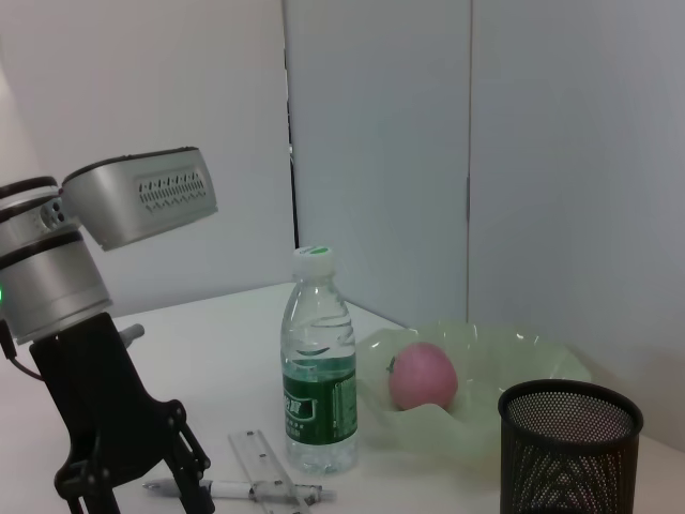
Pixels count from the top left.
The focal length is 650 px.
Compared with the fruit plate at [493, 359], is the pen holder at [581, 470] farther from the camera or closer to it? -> closer
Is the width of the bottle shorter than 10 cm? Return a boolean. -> true
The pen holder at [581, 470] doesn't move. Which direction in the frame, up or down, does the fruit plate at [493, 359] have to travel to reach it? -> down
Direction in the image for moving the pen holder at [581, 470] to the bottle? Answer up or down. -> up
